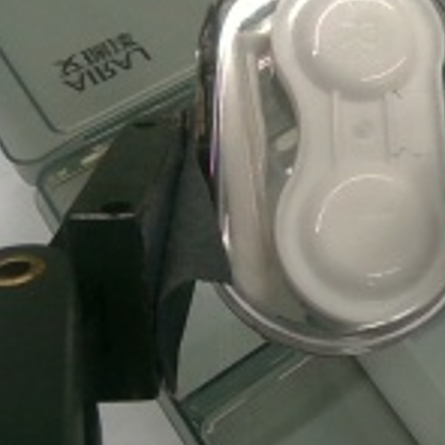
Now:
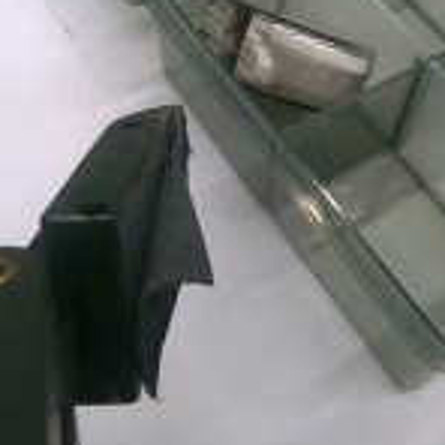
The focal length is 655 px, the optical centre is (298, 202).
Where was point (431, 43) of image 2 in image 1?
hidden
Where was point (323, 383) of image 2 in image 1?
out of view
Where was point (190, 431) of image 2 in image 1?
out of view
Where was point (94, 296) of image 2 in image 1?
on the gripper
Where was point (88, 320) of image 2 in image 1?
on the gripper
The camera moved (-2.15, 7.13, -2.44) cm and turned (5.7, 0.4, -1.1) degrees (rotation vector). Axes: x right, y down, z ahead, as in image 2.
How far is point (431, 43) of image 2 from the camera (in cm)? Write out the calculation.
In image 1: hidden, so can't triangulate
Depth by eye ≈ 23.3 cm
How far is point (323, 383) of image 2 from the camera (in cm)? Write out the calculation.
In image 1: out of view, so can't triangulate
Depth by eye ≈ 16.8 cm
